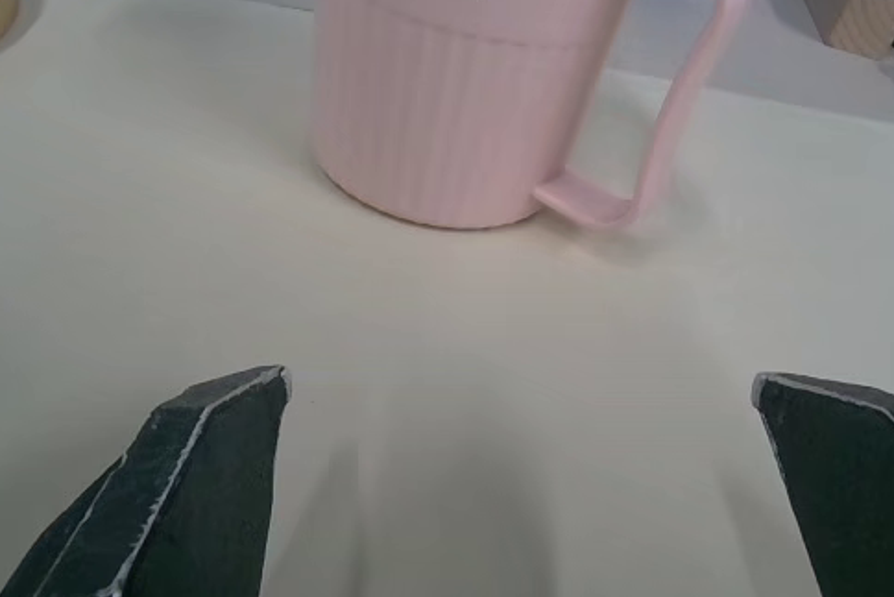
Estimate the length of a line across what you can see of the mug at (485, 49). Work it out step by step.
True size: about 9.5 cm
Edge pixels: (316, 49), (723, 49)
Apparent size = 723 - 316 = 407 px
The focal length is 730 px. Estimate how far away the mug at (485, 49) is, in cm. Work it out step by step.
Distance from the camera = focal length * true size / apparent size = 730 * 9.5 / 407 = 17.0 cm
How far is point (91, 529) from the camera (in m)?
0.062
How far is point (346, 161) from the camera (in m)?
0.187
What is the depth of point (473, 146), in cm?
17.5
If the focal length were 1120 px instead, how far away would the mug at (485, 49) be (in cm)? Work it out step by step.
Distance from the camera = focal length * true size / apparent size = 1120 * 9.5 / 407 = 26.1 cm
